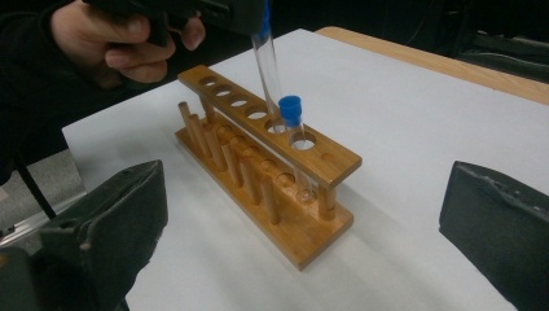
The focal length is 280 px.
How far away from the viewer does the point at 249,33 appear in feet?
0.581

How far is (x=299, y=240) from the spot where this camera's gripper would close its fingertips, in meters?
0.143

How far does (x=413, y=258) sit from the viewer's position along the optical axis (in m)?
0.232

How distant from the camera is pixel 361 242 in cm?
24.7

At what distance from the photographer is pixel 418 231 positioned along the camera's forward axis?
249mm

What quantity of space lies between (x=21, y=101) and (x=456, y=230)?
32.6 cm

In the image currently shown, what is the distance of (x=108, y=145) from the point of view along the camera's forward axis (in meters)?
0.391

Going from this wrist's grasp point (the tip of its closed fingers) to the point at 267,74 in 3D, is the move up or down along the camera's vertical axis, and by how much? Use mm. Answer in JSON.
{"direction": "up", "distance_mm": 66}

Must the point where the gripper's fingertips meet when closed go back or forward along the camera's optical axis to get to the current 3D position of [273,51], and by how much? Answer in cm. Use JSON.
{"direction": "forward", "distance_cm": 8.9}

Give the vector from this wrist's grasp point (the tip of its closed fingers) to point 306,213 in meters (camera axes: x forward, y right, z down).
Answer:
(0.146, 0.021, 0.047)

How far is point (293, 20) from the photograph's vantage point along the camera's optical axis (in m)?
1.421

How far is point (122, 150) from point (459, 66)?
55.3 centimetres

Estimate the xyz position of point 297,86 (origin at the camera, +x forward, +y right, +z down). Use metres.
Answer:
(0.453, 0.037, -0.111)

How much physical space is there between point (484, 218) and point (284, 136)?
168 mm

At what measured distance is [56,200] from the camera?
4.043 feet

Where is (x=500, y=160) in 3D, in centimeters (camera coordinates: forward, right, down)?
(29.7, 24.1, 0.5)

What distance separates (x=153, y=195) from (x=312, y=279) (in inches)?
7.33

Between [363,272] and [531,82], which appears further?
[531,82]

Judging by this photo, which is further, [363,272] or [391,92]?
[391,92]

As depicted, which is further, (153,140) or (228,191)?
(153,140)

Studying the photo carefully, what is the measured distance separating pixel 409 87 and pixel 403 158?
0.156 m

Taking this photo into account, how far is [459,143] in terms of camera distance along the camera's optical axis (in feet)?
1.060

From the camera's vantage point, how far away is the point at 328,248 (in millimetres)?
247

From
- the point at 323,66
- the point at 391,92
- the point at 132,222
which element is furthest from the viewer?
the point at 323,66

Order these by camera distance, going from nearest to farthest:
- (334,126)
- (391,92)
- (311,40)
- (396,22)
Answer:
(334,126), (391,92), (311,40), (396,22)

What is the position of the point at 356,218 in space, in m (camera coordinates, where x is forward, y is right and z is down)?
(0.265, 0.078, 0.060)

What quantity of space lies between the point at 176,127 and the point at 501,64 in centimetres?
190.3
